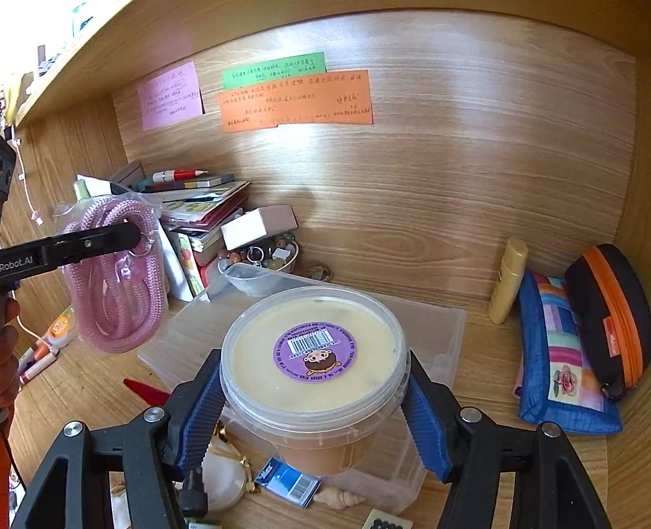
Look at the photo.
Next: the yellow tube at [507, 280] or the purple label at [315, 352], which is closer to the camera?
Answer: The purple label.
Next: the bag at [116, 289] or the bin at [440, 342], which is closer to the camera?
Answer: The bag.
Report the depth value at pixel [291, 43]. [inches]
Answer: 10.6 in.
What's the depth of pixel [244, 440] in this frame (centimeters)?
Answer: 22.4 cm.
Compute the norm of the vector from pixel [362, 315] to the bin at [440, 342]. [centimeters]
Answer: 18.5 cm.
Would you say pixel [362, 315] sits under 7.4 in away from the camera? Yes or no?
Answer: Yes.
